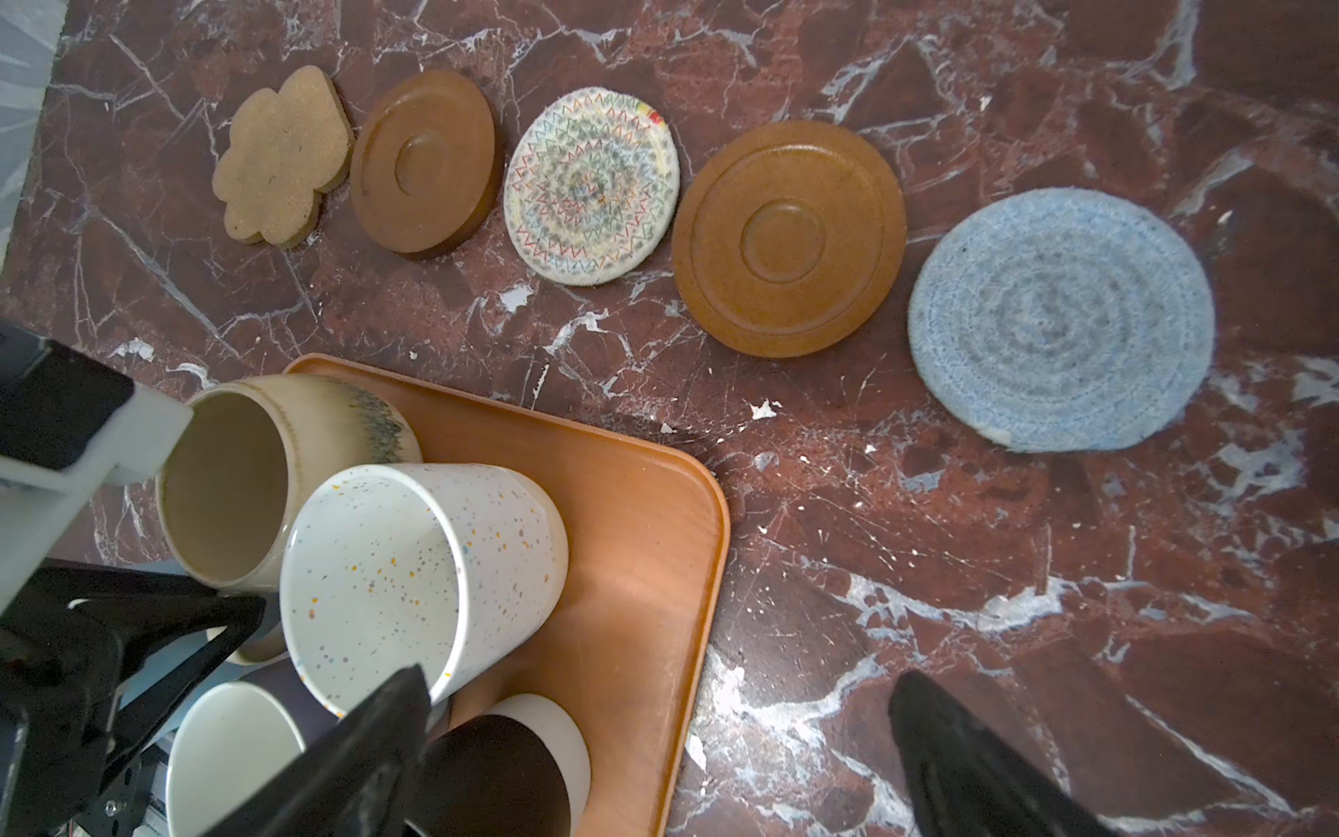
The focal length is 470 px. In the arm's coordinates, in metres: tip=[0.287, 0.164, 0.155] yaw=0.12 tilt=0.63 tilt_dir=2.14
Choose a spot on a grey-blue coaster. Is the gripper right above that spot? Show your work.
Grey-blue coaster: at (1062, 303)
Where the gripper would land: (736, 559)
Gap right in the picture ≈ 0.139 m
Gap up in the picture ≈ 0.106 m
Picture right, in the arm's axes = (cos(yaw), sin(yaw)) = (cos(0.12), sin(0.12)) = (0.993, 0.120)
Picture up, in the arm's axes = (-sin(yaw), cos(yaw)) = (-0.120, 0.993)
Move = gap right * picture right + gap up * picture up = 0.139 * (0.993, 0.120) + 0.106 * (-0.120, 0.993) = (0.125, 0.122) m
Goal = tip + move = (0.287, 0.164) + (0.125, 0.122) = (0.412, 0.286) m
Distance to move = sqrt(0.125^2 + 0.122^2) = 0.175 m
Lined up (within 0.02 m)? 0.175 >= 0.02, so no
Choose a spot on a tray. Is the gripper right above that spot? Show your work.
Tray: at (611, 658)
Where the gripper would land: (736, 559)
Gap right in the picture ≈ -0.065 m
Gap up in the picture ≈ -0.049 m
Picture right, in the arm's axes = (cos(yaw), sin(yaw)) = (cos(0.12), sin(0.12)) = (0.993, 0.120)
Picture up, in the arm's axes = (-sin(yaw), cos(yaw)) = (-0.120, 0.993)
Move = gap right * picture right + gap up * picture up = -0.065 * (0.993, 0.120) + (-0.049) * (-0.120, 0.993) = (-0.059, -0.056) m
Goal = tip + move = (0.287, 0.164) + (-0.059, -0.056) = (0.228, 0.108) m
Distance to move = sqrt((-0.059)^2 + (-0.056)^2) = 0.081 m
Lined up (within 0.02 m)? 0.081 >= 0.02, so no
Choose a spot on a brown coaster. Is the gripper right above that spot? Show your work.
Brown coaster: at (792, 216)
Where the gripper would land: (736, 559)
Gap right in the picture ≈ 0.031 m
Gap up in the picture ≈ 0.157 m
Picture right, in the arm's axes = (cos(yaw), sin(yaw)) = (cos(0.12), sin(0.12)) = (0.993, 0.120)
Picture up, in the arm's axes = (-sin(yaw), cos(yaw)) = (-0.120, 0.993)
Move = gap right * picture right + gap up * picture up = 0.031 * (0.993, 0.120) + 0.157 * (-0.120, 0.993) = (0.012, 0.160) m
Goal = tip + move = (0.287, 0.164) + (0.012, 0.160) = (0.299, 0.324) m
Distance to move = sqrt(0.012^2 + 0.160^2) = 0.160 m
Lined up (within 0.02 m)? 0.160 >= 0.02, so no
